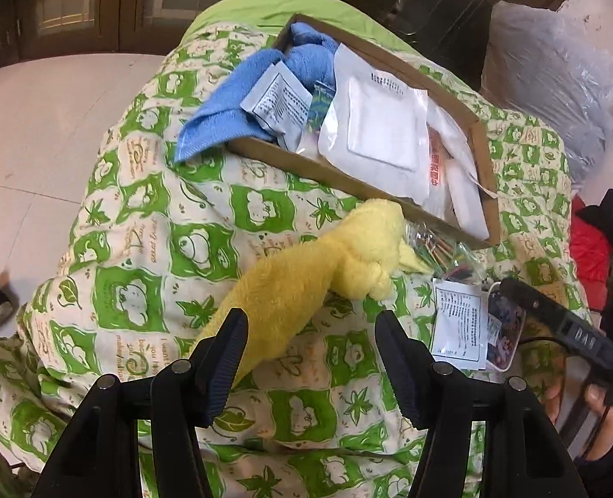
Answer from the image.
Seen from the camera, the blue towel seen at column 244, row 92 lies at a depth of 16.8cm.
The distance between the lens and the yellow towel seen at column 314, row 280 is 15.5cm.
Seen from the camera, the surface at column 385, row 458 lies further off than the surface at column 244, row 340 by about 4.7cm.
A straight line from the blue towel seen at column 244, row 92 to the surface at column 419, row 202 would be 17.2cm long.
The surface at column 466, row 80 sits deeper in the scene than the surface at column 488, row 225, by 61.2cm.
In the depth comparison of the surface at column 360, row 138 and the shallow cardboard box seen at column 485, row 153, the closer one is the surface at column 360, row 138.
